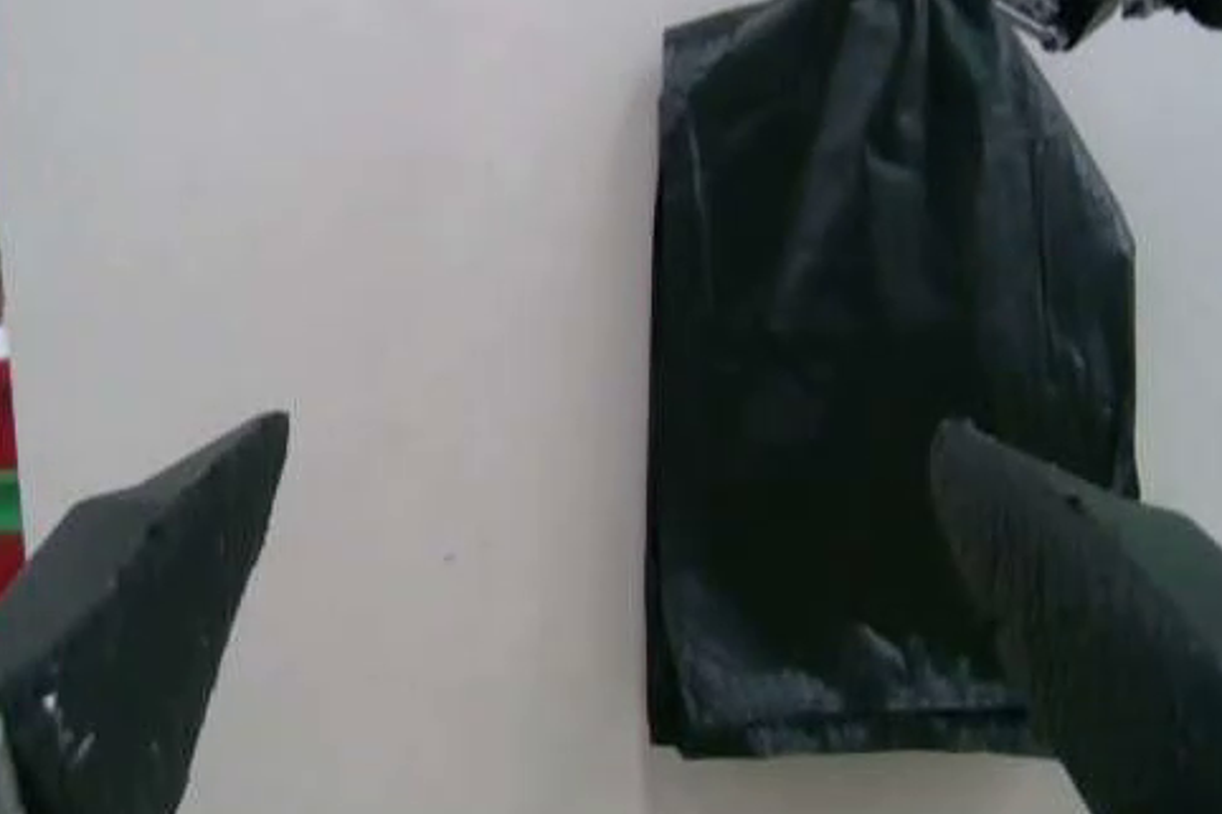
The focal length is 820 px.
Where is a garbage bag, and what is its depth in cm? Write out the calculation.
Location: (891, 242)
Endpoints: (655, 323), (1131, 323)
Size in the image = 1131 - 655 = 476 px
Physical size ~ 29.6 cm
Depth = focal length * physical size / size in the image = 820 * 29.6 / 476 = 51.0 cm
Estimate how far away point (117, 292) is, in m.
0.519
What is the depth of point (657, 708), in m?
0.519
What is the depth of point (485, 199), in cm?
52.3
